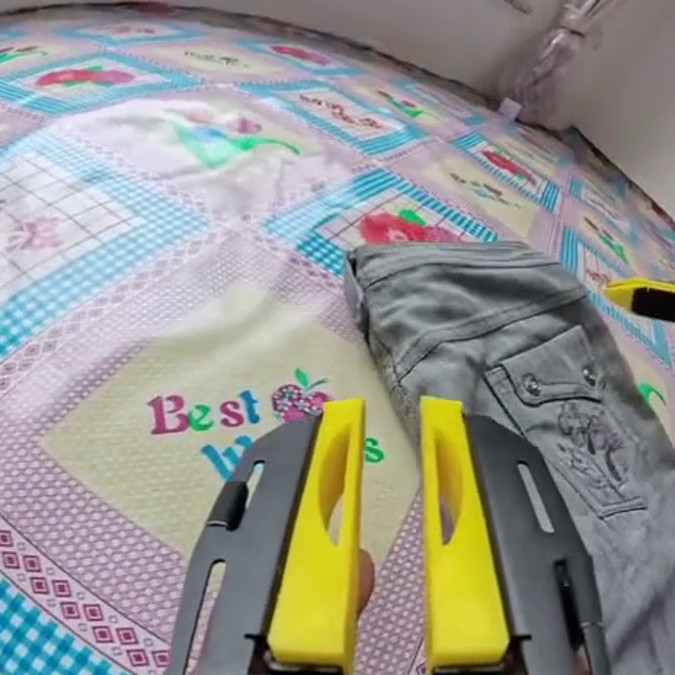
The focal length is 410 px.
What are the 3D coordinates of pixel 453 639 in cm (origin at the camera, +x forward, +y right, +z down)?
(5.3, 1.8, 5.0)

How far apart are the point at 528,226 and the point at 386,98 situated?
407 mm

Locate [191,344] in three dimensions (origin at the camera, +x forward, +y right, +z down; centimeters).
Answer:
(22.3, -8.2, 0.2)

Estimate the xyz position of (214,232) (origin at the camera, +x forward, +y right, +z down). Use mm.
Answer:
(294, -90, -78)

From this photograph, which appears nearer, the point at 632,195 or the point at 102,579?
the point at 102,579

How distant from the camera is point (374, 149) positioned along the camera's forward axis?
20.02 inches

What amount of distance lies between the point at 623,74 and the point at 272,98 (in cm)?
130.2

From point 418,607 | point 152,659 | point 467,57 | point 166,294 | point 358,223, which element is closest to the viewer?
point 152,659

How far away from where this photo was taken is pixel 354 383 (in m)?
0.239

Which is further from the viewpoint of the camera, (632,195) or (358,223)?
(632,195)

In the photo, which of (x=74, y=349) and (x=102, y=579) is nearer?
(x=102, y=579)

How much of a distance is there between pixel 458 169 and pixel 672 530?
54.3cm

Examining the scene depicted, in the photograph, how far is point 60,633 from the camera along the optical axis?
0.363 ft

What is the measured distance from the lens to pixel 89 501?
0.494 feet

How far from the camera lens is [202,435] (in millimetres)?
189

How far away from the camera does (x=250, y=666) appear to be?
53mm

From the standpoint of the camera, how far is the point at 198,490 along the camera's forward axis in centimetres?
17.0

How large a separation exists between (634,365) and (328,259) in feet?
1.200

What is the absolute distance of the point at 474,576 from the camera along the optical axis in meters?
0.064

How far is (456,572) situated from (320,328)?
0.673ft

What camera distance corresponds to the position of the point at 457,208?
0.471 meters

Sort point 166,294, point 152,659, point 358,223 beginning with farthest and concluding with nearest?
point 358,223 → point 166,294 → point 152,659

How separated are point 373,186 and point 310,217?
117 millimetres
